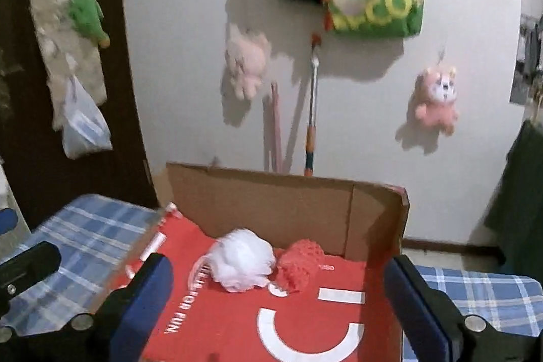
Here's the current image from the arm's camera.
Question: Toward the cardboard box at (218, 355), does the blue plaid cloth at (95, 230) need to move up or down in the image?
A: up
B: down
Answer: B

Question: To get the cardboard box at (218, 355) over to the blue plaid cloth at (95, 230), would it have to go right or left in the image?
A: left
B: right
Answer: A

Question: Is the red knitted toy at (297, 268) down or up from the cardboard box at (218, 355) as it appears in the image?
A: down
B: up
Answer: B

